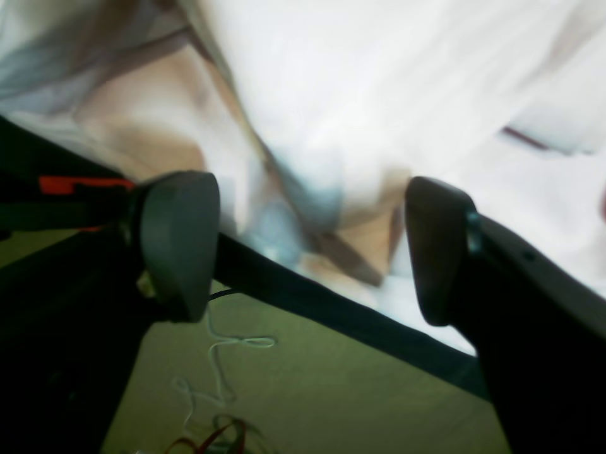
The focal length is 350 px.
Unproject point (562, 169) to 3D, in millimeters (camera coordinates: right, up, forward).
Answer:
(99, 22, 129)

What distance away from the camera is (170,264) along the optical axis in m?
0.078

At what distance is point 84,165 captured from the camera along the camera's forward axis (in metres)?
0.170

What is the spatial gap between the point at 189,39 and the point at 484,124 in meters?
0.120

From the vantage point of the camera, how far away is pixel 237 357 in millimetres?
1149

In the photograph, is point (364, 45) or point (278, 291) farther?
point (278, 291)

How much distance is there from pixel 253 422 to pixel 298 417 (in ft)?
0.566

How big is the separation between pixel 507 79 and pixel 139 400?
151.5 centimetres

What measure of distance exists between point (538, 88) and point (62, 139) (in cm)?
20.2

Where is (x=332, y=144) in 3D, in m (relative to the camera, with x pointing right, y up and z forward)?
(0.011, 0.031, 0.127)

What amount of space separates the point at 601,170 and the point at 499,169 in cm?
3.5

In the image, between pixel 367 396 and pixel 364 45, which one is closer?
pixel 364 45

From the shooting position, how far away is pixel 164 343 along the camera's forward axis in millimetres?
1187

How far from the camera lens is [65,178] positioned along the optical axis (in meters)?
0.171

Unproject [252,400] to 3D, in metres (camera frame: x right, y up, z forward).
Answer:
(-0.175, -0.607, 1.208)

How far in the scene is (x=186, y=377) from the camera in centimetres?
121.9

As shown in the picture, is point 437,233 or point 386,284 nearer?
point 437,233

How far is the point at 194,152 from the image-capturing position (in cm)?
15.3

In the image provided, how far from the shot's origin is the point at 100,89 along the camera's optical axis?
0.498 feet

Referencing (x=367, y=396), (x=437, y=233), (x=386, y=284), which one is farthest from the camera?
(x=367, y=396)

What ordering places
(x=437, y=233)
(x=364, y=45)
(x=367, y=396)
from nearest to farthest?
(x=437, y=233) → (x=364, y=45) → (x=367, y=396)

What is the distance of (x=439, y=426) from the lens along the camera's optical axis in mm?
1103

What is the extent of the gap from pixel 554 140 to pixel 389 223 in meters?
0.068
